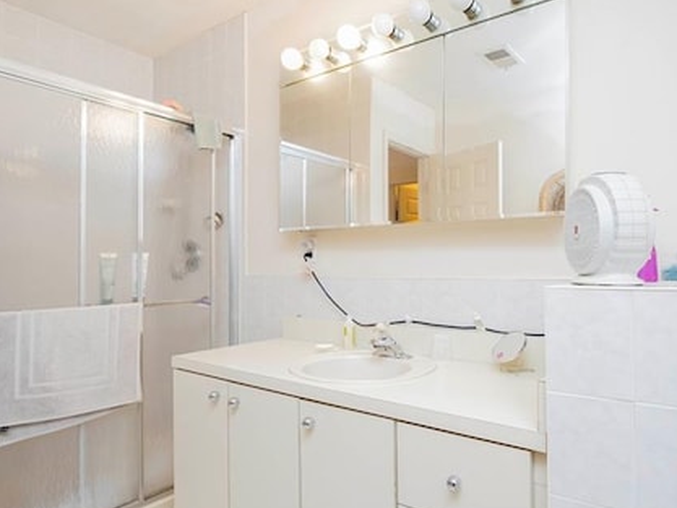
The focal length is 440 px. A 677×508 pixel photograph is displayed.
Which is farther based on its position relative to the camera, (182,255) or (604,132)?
(182,255)

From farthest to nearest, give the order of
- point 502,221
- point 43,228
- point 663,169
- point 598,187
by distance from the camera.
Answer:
point 43,228, point 502,221, point 663,169, point 598,187

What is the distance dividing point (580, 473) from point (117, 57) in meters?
3.06

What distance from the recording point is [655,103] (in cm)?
116

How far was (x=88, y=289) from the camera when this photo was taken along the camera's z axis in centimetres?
183

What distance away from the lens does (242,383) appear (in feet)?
4.78

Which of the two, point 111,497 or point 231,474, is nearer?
point 231,474

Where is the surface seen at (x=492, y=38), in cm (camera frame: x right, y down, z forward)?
(54, -74, 146)

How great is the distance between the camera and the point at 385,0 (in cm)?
180

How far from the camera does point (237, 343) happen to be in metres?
2.32

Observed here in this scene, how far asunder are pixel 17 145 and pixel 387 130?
1.34 meters

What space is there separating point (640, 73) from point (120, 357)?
82.6 inches

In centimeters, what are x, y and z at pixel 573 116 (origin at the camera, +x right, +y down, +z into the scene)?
(74, -43, 130)

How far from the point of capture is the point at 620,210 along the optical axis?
2.70 ft

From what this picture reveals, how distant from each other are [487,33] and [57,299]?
1.83 meters

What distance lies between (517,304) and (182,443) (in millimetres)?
1295

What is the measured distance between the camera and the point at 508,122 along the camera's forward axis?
1.41m

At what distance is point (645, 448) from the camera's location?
2.46 feet

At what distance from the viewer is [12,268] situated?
1670 mm

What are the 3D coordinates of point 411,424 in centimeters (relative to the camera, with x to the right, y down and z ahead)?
(18, 41, 105)

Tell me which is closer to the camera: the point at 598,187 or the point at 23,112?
the point at 598,187

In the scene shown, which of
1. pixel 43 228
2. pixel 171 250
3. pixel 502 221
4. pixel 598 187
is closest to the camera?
pixel 598 187

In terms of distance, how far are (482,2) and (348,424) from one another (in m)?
1.44
